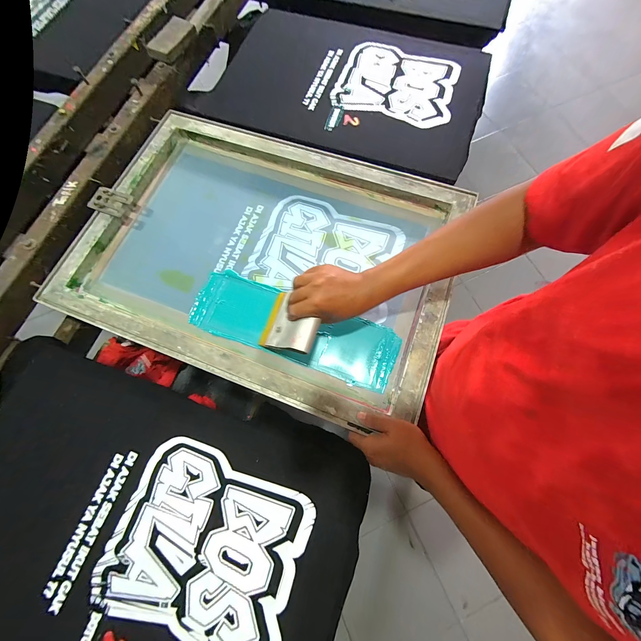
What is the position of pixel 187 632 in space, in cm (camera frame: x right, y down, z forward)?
(-17.5, 40.9, 36.5)

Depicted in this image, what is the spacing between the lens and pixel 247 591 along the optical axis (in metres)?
0.38

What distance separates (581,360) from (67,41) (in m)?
1.33

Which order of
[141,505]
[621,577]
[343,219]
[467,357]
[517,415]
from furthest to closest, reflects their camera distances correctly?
[343,219]
[141,505]
[467,357]
[517,415]
[621,577]

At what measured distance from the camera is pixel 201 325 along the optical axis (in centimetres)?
49.2

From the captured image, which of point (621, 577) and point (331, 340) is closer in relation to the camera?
point (621, 577)

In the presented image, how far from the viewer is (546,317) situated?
0.25 m

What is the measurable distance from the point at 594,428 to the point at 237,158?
0.69 meters

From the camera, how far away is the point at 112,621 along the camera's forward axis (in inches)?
14.71

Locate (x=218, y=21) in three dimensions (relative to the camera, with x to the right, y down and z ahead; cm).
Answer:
(-26.4, -77.5, 72.0)

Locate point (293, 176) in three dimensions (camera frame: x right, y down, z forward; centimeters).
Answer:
(-5.7, -29.9, 57.9)

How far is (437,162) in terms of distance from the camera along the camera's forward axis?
670 millimetres

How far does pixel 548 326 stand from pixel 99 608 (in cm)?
63.6

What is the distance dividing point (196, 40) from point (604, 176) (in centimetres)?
89.6

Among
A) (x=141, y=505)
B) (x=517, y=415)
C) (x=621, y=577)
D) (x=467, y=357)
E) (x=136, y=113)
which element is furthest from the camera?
(x=136, y=113)

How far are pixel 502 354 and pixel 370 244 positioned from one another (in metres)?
0.32

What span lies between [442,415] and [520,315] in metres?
0.16

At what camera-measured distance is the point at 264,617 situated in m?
0.37

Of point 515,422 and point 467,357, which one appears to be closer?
point 515,422

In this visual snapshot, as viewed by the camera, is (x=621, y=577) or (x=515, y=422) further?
(x=515, y=422)

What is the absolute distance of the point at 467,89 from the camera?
64.4 centimetres

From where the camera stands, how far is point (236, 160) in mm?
593

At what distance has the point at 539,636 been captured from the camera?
27.2 cm
